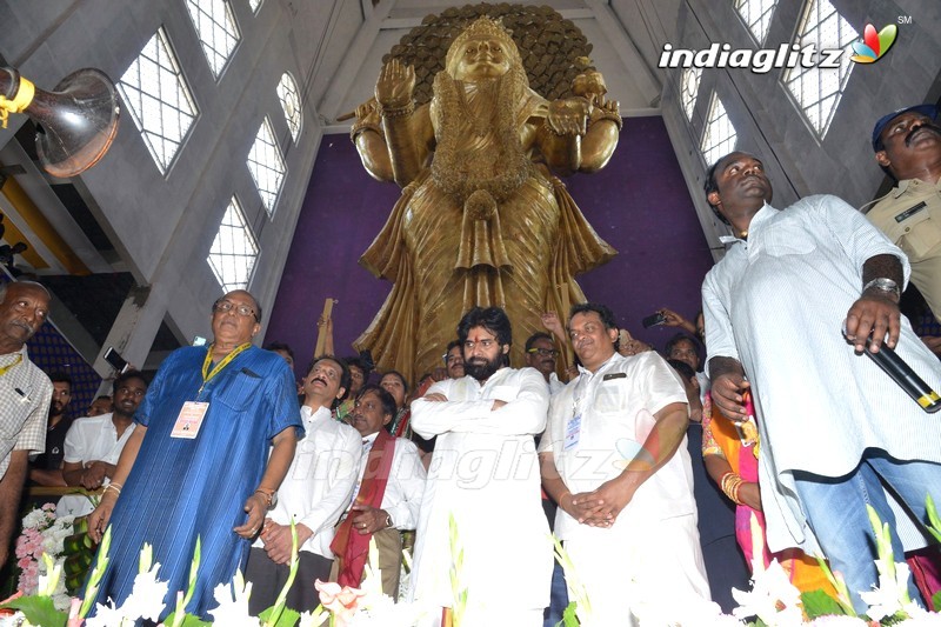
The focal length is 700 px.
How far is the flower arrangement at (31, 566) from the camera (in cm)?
256.2
